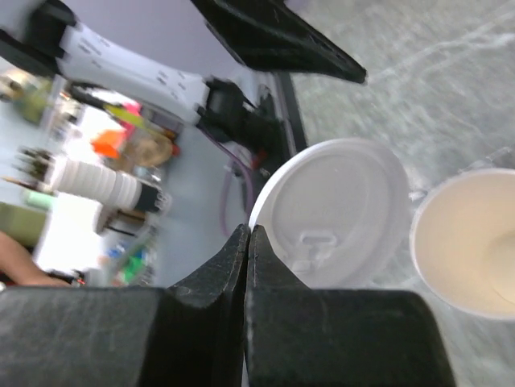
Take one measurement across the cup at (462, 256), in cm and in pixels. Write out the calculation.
Real span ≈ 8.4 cm
Endpoints: (462, 174), (462, 310)
Span in pixels = 310 − 174 = 136 px
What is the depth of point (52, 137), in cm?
267.6
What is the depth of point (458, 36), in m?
0.361
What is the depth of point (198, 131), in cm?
87.3
